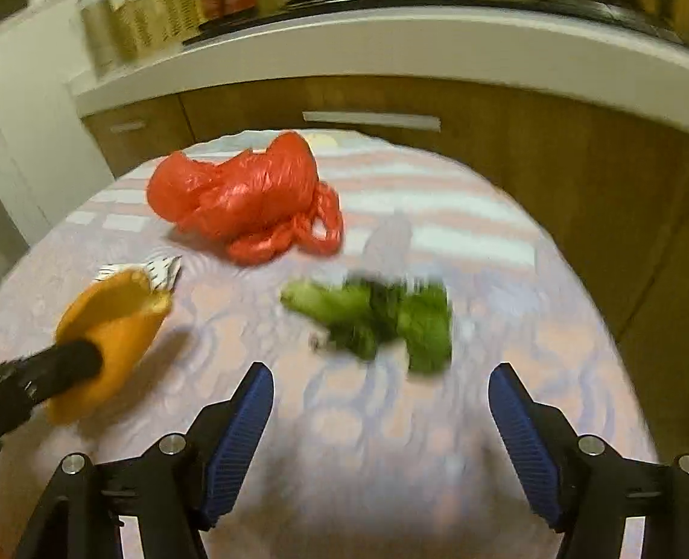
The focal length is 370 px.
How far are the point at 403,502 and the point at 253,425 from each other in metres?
0.07

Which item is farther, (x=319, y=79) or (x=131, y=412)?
(x=319, y=79)

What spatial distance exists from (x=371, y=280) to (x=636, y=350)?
0.37m

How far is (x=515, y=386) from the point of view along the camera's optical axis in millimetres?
95

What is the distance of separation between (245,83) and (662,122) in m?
0.40

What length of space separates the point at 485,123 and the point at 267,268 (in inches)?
8.10

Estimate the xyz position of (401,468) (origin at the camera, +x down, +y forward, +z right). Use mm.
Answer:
(73, 129, 21)

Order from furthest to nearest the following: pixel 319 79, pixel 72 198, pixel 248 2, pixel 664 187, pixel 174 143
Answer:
1. pixel 248 2
2. pixel 72 198
3. pixel 174 143
4. pixel 319 79
5. pixel 664 187

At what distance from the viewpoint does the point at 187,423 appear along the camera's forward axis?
0.16 meters

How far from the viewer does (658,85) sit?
15.5cm

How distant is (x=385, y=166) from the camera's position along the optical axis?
257 millimetres

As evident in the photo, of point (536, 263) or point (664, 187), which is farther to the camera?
point (664, 187)

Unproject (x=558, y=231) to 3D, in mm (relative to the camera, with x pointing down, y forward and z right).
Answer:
(-46, 303, 198)

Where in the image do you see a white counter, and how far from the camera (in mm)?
[445,44], 228 mm

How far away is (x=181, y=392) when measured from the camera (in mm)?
174

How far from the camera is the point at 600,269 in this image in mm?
301

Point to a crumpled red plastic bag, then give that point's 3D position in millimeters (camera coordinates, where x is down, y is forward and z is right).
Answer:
[246, 195], at (-46, 199, -55)

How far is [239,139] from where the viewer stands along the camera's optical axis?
0.35 meters

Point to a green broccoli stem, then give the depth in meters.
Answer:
[379,322], 0.153 meters

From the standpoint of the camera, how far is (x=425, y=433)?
13.7 cm
